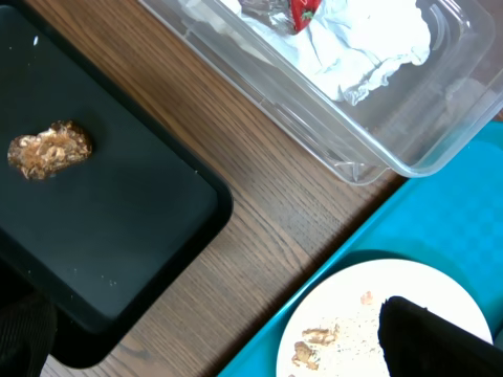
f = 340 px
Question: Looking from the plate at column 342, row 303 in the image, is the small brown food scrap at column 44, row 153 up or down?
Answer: up

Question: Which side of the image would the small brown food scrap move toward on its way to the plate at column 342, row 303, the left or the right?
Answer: right

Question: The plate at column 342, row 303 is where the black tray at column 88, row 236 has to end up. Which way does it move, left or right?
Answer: right

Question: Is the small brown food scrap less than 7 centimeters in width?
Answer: yes

